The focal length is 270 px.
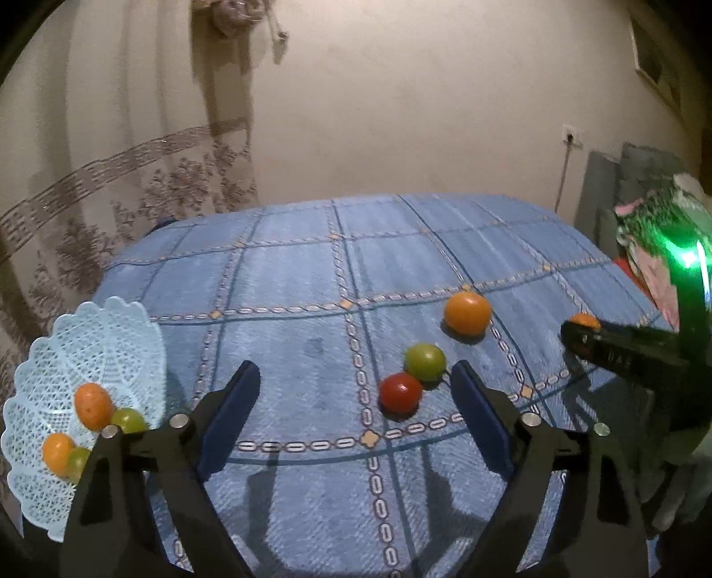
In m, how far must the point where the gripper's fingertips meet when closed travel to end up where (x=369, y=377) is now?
0.072

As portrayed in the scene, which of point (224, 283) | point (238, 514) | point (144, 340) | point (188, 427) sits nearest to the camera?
point (188, 427)

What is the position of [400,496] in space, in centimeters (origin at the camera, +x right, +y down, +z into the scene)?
(2.7, 12.0, 12.6)

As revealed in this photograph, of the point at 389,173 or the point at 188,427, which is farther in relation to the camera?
the point at 389,173

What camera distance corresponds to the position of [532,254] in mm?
307

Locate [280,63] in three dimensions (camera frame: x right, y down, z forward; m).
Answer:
(-0.274, -0.858, 0.732)

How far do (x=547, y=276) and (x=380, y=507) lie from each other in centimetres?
30.1

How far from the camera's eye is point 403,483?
0.435 ft

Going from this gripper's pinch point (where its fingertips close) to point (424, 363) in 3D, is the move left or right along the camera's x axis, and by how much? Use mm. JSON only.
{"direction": "right", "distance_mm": 49}

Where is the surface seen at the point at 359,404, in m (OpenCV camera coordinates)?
(0.004, 0.078, 0.178)

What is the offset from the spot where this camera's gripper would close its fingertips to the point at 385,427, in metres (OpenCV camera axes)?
(0.021, 0.054, 0.033)

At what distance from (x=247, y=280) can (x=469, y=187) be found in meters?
1.136

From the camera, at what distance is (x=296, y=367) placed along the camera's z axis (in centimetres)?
20.2

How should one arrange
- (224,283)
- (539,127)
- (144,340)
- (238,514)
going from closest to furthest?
(238,514) → (144,340) → (224,283) → (539,127)

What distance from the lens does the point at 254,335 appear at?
0.736 feet

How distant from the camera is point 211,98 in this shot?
2.285 ft

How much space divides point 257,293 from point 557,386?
29.2 centimetres

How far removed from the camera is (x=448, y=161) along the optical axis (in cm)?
102.1

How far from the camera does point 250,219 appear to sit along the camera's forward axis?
1.363ft

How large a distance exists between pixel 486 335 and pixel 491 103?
3.798 ft

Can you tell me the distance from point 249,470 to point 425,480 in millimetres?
108

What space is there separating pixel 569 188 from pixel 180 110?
171.6cm

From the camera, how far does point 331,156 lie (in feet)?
3.233

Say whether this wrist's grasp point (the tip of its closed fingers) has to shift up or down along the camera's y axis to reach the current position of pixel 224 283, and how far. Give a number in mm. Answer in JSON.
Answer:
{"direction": "up", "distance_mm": 44}

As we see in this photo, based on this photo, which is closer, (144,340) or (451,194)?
(144,340)

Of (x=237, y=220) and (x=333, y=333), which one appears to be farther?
(x=237, y=220)

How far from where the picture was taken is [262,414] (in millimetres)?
168
